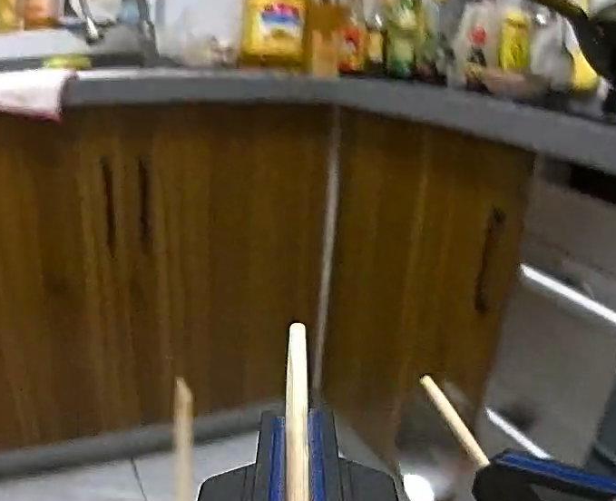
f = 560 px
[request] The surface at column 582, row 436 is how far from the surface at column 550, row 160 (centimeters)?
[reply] About 35.5cm.
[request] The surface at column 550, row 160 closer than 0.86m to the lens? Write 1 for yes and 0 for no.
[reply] 1
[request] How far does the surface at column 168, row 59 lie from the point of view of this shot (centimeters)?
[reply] Roughly 128.9cm.
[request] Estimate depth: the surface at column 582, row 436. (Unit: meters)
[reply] It's 0.616m away.
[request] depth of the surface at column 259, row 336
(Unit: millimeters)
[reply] Depth: 1158mm.
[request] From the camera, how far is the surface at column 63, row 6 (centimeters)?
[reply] Looks like 127.4cm.
